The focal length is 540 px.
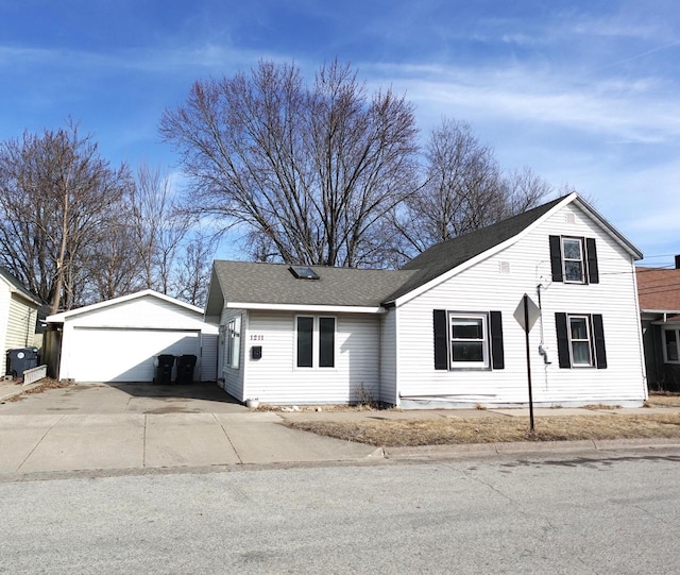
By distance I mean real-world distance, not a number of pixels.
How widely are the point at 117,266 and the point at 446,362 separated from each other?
25627 mm

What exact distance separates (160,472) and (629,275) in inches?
589

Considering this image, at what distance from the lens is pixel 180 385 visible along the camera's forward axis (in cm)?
2014

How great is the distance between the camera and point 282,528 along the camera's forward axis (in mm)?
5074

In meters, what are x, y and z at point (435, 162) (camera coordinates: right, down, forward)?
(5.84, -7.70, 33.09)

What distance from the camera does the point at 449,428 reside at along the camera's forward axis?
34.9 ft

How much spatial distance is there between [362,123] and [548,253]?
15.7 metres

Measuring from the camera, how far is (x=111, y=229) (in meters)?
30.6

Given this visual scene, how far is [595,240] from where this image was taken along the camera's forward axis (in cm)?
1641

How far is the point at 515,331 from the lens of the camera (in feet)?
50.5

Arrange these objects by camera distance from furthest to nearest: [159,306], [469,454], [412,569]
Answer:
[159,306]
[469,454]
[412,569]

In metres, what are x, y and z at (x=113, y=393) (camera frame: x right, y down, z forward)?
(-7.07, 3.31, 16.80)

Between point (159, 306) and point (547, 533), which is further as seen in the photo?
point (159, 306)

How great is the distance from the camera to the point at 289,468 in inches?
311

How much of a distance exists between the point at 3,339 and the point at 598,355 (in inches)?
815

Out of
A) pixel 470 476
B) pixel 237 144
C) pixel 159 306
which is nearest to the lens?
pixel 470 476

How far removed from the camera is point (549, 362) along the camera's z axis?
15.3 meters

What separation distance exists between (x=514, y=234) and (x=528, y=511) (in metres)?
11.2

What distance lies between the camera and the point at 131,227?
107ft

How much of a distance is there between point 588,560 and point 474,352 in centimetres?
1086

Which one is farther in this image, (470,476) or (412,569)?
(470,476)

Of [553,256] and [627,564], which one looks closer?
[627,564]

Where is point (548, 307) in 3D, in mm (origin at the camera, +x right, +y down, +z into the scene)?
(6074, 587, 15672)
